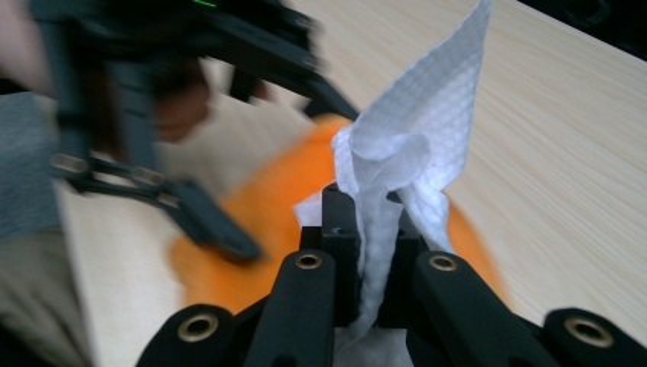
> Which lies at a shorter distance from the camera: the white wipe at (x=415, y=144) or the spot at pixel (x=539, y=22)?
the white wipe at (x=415, y=144)
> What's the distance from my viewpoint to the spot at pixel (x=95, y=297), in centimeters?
18.4 cm
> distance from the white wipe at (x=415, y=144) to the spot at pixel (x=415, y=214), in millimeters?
20 mm
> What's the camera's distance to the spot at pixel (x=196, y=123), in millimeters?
187 mm
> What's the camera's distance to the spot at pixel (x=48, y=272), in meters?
0.271 m
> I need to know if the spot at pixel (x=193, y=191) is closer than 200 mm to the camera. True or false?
true
